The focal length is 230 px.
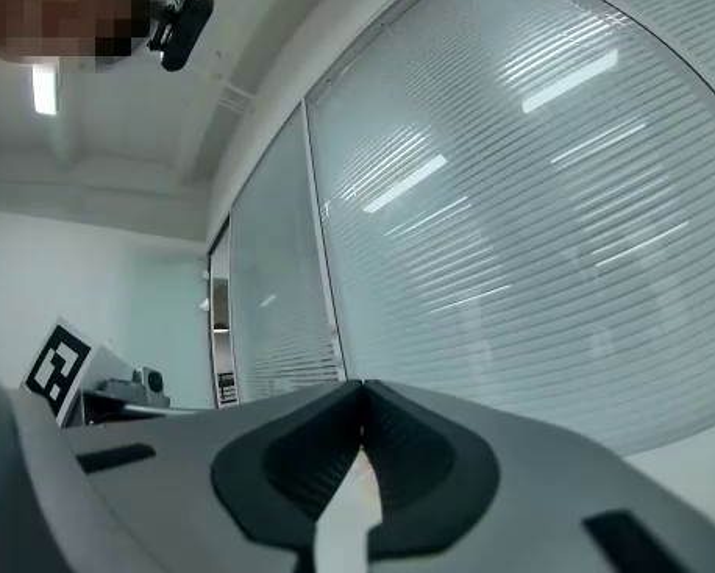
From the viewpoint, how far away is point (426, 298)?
0.528 m

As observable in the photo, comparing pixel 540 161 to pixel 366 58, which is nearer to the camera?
pixel 540 161

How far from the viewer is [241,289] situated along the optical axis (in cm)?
128.9

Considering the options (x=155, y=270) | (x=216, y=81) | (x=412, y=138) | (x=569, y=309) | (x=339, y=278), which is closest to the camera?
(x=569, y=309)

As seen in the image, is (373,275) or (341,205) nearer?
(373,275)

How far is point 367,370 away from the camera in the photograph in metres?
0.628

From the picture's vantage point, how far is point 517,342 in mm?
387

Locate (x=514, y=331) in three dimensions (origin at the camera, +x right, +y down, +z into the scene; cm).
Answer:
(29.2, 8.9, 39.2)

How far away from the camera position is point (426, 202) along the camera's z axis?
533mm

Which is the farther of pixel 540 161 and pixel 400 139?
pixel 400 139

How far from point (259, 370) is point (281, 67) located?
2.062 m

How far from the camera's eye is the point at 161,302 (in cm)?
187.5

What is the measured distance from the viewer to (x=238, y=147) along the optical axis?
1745 mm

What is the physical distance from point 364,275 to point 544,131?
546 millimetres

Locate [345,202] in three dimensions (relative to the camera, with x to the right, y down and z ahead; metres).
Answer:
(-0.038, -0.272, 0.730)

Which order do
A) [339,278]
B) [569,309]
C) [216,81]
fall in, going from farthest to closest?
1. [216,81]
2. [339,278]
3. [569,309]

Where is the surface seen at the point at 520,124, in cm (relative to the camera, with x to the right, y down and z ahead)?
(34.0, -33.1, 36.4)

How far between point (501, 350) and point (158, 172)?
342.6cm

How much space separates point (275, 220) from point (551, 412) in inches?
45.64

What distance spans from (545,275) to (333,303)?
555 millimetres

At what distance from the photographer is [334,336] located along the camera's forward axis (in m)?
0.703

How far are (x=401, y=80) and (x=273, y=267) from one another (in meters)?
0.880

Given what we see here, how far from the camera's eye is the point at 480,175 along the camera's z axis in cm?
43.9
